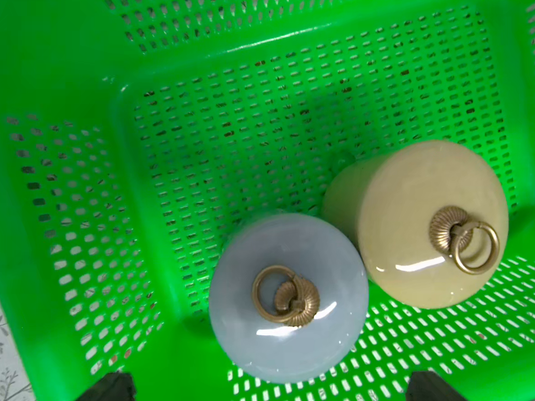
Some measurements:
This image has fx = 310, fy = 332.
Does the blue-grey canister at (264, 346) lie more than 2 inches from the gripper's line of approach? No.
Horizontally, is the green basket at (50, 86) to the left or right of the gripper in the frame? left
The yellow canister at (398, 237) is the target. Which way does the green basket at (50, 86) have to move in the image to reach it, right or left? right
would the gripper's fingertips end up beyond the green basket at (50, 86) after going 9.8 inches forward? Yes.
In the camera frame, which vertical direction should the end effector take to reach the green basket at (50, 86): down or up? up
